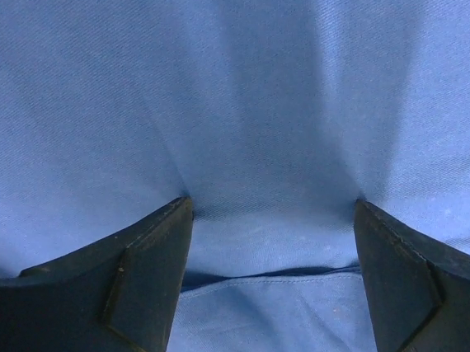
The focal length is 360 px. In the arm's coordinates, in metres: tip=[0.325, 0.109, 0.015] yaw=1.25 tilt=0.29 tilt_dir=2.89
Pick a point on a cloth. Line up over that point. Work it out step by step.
Cloth: at (276, 91)
Going straight down, the gripper lands at: (271, 207)
Error right in the picture ≈ 0.003 m
Error up in the picture ≈ 0.052 m
Picture right, in the arm's axes = (cos(yaw), sin(yaw)) = (cos(1.25), sin(1.25)) = (0.315, 0.949)
Picture up, in the arm's axes = (-sin(yaw), cos(yaw)) = (-0.949, 0.315)
Move = error right × picture right + error up × picture up = 0.003 × (0.315, 0.949) + 0.052 × (-0.949, 0.315) = (-0.048, 0.019) m
New position = tip + move = (0.325, 0.109) + (-0.048, 0.019) = (0.277, 0.128) m
Distance to move = √((-0.048)² + 0.019²) = 0.052 m
Lined up to begin with (within 0.02 m)? 0.052 ≥ 0.02, so no
